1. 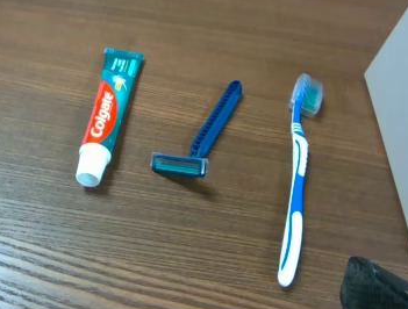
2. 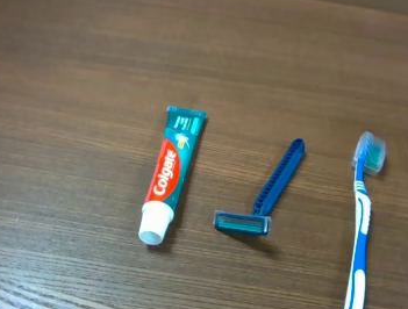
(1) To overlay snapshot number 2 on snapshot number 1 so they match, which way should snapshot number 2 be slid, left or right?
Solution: Left
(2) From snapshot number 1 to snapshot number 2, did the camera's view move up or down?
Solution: Up
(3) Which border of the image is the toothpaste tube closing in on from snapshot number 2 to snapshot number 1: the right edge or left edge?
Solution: Left edge
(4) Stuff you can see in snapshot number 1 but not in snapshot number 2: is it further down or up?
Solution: Down
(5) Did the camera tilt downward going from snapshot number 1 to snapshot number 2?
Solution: No
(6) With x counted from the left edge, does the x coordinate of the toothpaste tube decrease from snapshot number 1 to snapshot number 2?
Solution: No
